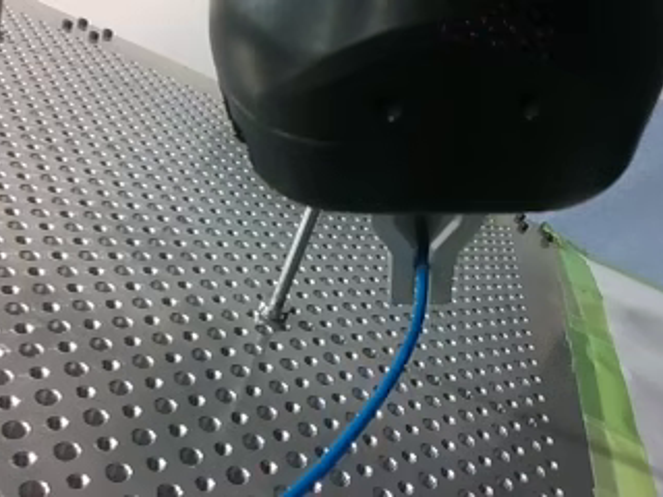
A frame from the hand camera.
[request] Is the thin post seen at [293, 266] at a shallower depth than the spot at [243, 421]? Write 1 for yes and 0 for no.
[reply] 0
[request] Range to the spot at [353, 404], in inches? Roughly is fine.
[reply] 12 inches.
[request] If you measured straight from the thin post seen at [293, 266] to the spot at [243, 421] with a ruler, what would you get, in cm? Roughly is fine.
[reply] 9 centimeters.
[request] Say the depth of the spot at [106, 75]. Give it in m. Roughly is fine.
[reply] 0.60 meters.
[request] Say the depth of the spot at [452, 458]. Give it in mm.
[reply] 303 millimeters.
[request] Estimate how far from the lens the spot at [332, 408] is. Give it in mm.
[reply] 304 millimeters.
